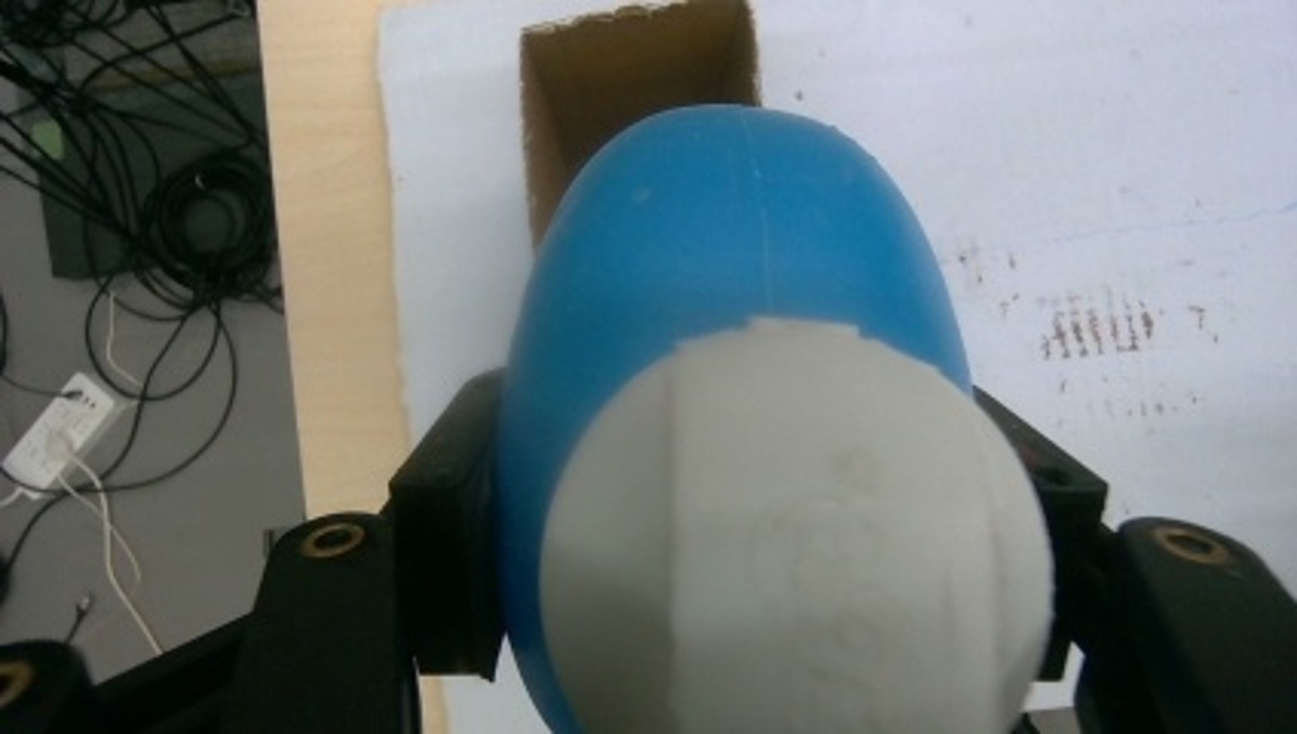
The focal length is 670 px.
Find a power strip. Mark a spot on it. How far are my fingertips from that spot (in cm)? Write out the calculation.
Where the fingertips would meet: at (705, 412), depth ≈ 11.4 cm
Power strip: at (59, 438), depth ≈ 116.0 cm
Forward = object depth - fingertip depth = 116.0 - 11.4 = 104.6 cm
Right of the fingertips ≈ -104.8 cm
Down from the fingertips ≈ 11.7 cm
Straight-line distance = √(forward² + right² + down²) = √(104.6² + (-104.8)² + 11.7²) = 148.5 cm
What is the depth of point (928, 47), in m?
0.435
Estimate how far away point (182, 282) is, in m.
1.138
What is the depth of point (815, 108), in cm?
43.7
